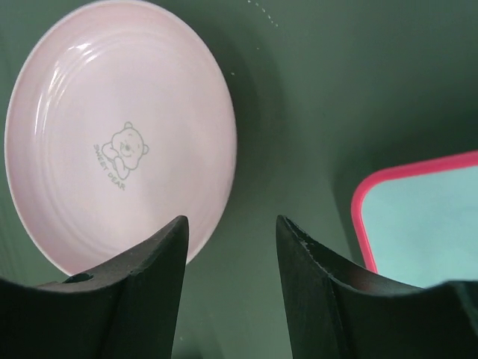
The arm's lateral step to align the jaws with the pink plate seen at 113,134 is 0.09 m to the left.
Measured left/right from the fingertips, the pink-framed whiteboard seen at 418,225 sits 0.09 m to the right.
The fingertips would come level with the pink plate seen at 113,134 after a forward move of 0.09 m.
